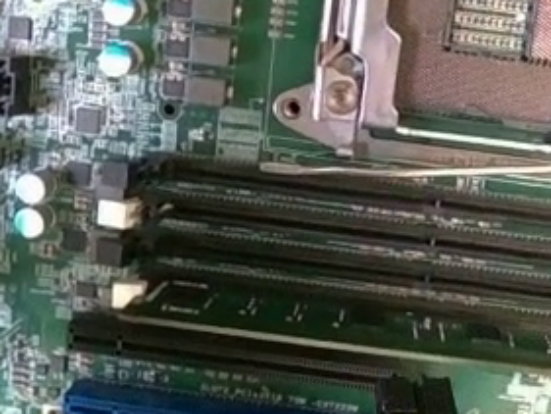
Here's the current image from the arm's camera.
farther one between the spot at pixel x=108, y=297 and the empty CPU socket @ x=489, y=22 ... The spot at pixel x=108, y=297
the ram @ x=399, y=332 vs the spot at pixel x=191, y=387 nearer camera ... The ram @ x=399, y=332
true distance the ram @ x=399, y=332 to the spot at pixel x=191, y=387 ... 0.07 m
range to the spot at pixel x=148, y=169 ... 0.19 m
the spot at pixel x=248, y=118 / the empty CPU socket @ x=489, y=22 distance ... 0.07 m
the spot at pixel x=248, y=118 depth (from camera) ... 0.20 m
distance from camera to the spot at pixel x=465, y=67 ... 0.19 m
